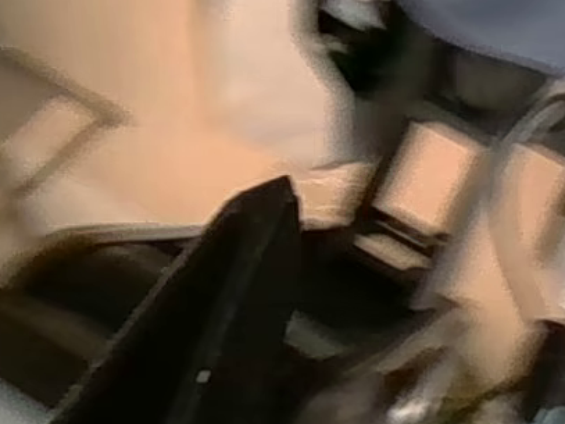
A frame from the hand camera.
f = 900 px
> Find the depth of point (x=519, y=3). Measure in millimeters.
Roughly 182 millimeters.
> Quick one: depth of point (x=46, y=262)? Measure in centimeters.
Roughly 47.5 centimeters.
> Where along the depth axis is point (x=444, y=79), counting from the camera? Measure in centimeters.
Roughly 78.1 centimeters.
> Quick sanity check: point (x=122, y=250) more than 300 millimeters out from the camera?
Yes.
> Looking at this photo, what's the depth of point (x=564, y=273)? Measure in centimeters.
Roughly 85.6 centimeters.
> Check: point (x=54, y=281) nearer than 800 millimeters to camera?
Yes.
